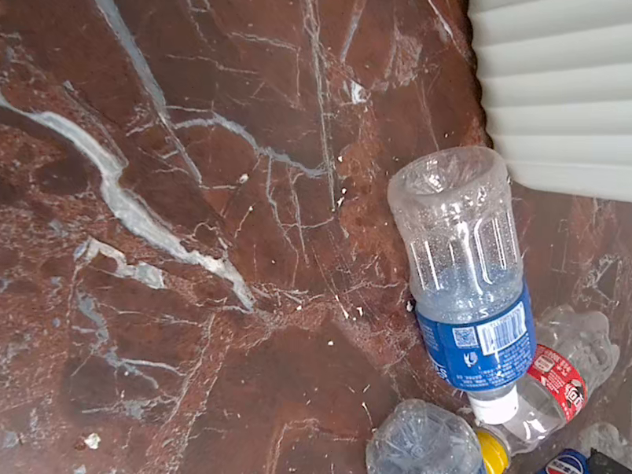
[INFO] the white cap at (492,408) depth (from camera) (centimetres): 33.2
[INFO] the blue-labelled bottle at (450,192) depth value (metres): 0.257
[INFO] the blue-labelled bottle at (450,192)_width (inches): 2.3
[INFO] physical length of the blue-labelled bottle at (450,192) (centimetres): 16.4
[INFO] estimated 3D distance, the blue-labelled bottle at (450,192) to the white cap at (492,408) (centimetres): 14.4
